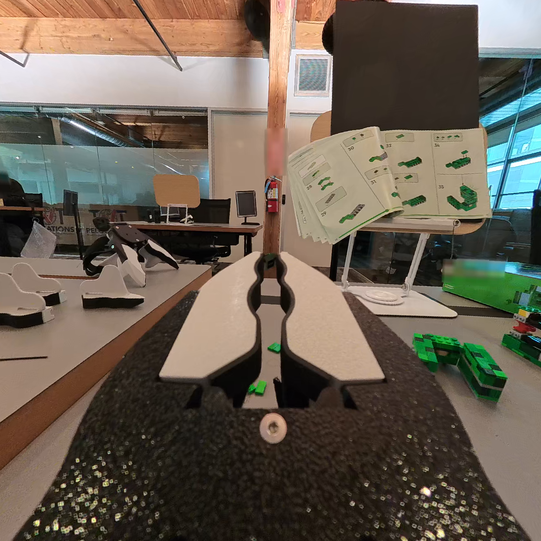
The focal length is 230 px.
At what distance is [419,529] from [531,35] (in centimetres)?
374.9

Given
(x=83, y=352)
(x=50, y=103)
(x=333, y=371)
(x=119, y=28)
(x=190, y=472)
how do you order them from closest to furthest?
(x=190, y=472), (x=333, y=371), (x=83, y=352), (x=119, y=28), (x=50, y=103)

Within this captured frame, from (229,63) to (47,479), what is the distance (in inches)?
176.11

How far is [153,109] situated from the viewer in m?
3.559

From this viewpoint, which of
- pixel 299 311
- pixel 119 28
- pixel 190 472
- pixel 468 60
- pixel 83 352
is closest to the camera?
pixel 190 472

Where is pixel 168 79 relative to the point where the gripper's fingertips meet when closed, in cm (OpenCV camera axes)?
(-152.1, -283.8, 323.6)

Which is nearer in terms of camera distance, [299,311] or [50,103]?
[299,311]

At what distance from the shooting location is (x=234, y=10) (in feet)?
9.699

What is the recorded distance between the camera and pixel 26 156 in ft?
12.488

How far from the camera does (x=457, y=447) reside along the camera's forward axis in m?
0.050

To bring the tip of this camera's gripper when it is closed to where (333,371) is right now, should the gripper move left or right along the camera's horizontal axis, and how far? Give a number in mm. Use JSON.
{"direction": "right", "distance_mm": 18}

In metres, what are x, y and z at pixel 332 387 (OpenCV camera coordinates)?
(0.017, 0.032, 0.063)

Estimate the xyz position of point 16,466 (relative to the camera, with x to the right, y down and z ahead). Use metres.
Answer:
(-0.164, 0.127, 0.147)

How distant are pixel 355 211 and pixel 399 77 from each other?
30.9cm

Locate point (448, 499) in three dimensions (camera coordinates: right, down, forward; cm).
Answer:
(3.2, 4.1, 4.0)

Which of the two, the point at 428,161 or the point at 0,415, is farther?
the point at 428,161

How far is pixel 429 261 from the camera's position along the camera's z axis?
9.660 feet

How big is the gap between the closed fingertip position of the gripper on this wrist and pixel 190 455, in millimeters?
110

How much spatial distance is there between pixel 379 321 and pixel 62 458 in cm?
22.2

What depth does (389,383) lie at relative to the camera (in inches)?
2.46

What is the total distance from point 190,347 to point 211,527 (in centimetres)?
4.2

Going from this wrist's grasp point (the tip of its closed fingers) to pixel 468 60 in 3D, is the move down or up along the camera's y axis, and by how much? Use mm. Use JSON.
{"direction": "up", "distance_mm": 405}

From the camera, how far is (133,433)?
5.2cm

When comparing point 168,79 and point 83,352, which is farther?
point 168,79

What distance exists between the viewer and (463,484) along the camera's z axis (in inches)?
1.76

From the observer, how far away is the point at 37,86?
3.455 m

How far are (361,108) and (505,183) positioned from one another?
6.149 m
